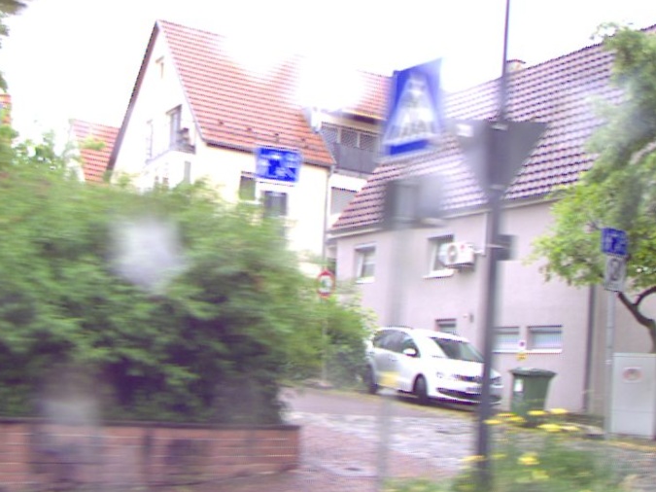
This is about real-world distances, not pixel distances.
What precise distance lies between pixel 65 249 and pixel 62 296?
0.57 meters

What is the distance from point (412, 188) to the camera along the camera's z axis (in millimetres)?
6514

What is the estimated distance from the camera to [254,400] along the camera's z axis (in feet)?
37.0

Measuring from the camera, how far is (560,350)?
23.5 metres

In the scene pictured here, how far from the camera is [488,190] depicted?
324 inches

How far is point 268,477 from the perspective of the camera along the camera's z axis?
1038 centimetres

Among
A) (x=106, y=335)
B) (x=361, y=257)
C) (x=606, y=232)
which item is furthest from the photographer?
(x=361, y=257)

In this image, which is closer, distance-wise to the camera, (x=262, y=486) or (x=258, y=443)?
(x=262, y=486)

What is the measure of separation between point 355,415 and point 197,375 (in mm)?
5851

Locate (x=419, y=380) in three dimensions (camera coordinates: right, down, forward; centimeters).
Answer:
(200, 294, 2196)

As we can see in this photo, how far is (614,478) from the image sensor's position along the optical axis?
29.2 ft

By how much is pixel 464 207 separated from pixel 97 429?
18.2 metres

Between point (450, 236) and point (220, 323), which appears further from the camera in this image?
point (450, 236)

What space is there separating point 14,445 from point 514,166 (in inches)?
203

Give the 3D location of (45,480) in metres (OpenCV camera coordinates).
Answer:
(-2.76, 2.19, 8.91)

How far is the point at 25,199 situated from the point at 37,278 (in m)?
2.00

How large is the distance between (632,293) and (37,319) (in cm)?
1493

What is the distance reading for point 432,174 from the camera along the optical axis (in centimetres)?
645

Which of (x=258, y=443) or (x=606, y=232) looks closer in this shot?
(x=258, y=443)

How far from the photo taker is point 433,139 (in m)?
6.09

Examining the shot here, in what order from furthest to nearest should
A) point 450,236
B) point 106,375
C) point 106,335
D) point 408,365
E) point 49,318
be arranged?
1. point 450,236
2. point 408,365
3. point 106,375
4. point 106,335
5. point 49,318

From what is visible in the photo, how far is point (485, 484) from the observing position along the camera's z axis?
8.10 metres

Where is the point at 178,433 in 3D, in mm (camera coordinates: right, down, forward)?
(-1584, 1888, 9910)
